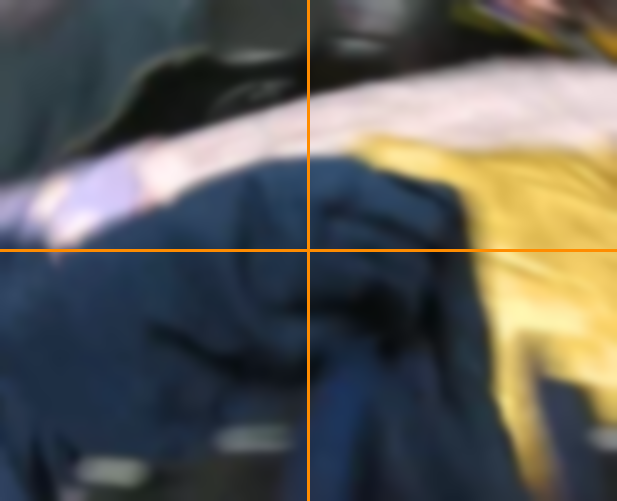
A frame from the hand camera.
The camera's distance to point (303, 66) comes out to 0.93 metres.
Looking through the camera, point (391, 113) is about 0.47 metres away.
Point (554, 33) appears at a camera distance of 0.61 metres.
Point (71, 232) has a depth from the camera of 0.43 metres.
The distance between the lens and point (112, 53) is 0.75 metres.
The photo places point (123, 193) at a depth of 0.45 metres.
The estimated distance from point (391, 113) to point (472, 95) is 0.09 metres.
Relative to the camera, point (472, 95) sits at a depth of 0.48 metres.
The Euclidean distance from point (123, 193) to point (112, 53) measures 0.44 metres.
